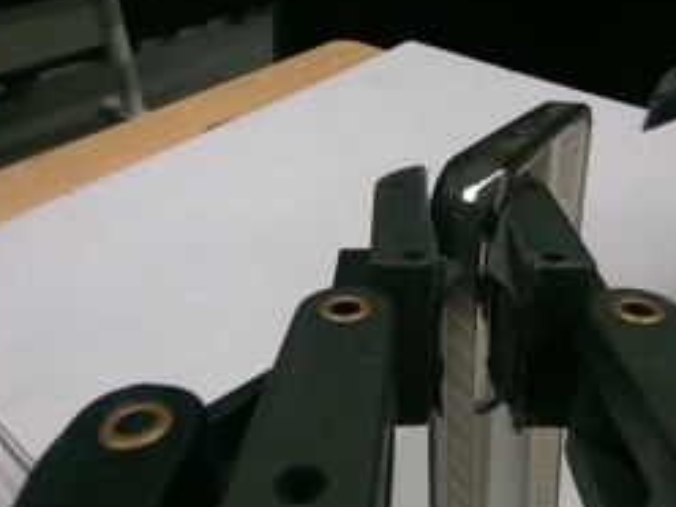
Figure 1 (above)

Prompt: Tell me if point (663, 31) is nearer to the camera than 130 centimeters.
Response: Yes

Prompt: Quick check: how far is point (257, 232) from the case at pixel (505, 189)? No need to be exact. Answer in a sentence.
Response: It's about 29 centimeters.

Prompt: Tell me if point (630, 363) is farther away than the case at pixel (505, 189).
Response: No

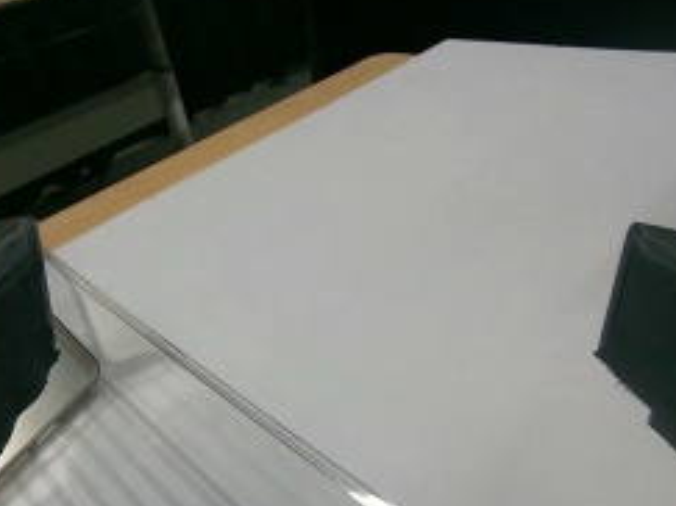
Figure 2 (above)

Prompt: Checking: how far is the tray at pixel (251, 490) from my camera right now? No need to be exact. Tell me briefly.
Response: Somewhere near 23 centimeters.

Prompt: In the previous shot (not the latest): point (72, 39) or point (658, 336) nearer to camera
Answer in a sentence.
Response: Point (658, 336) is the nearer one.

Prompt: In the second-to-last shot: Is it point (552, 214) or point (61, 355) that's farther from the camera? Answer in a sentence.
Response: Point (61, 355) is deeper.

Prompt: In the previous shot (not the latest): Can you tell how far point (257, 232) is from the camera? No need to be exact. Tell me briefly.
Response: Around 38 centimeters.

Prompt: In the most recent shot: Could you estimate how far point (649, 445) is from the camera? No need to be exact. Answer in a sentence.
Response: It's 23 centimeters away.

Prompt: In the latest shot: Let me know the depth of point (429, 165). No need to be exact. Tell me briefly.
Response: Looks like 44 centimeters.

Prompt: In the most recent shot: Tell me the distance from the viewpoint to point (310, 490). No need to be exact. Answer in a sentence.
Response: It's roughly 23 centimeters from the lens.

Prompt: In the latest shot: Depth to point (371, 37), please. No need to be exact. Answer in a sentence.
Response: Its depth is about 158 centimeters.

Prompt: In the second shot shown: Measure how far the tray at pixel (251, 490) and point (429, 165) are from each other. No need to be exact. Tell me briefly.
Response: About 28 centimeters, straight-line.

